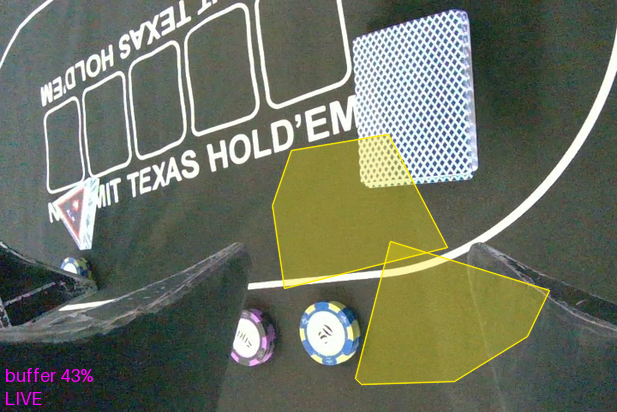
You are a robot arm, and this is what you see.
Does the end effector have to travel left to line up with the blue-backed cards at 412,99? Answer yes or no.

No

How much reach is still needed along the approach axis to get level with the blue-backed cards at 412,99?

9.5 cm

